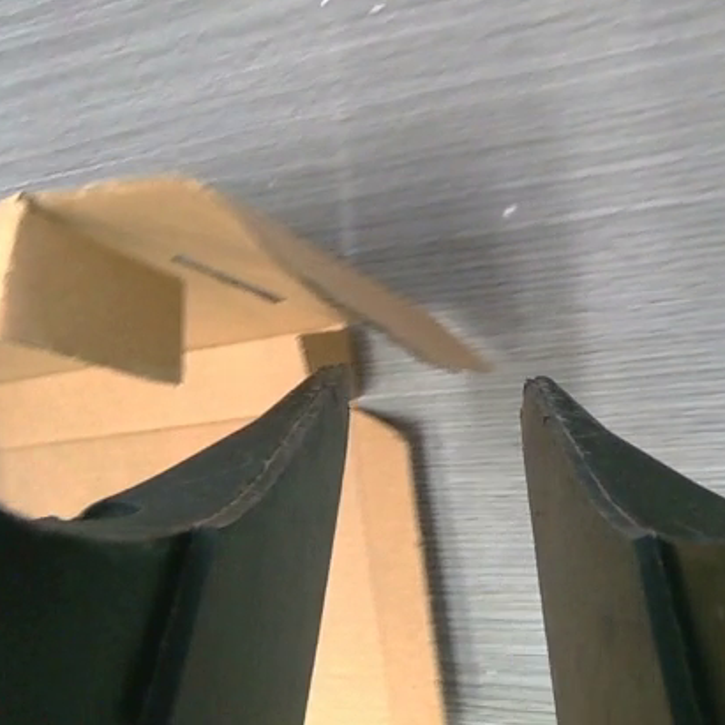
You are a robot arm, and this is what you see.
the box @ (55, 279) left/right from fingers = left by 7.2 cm
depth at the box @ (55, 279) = 13.2 cm
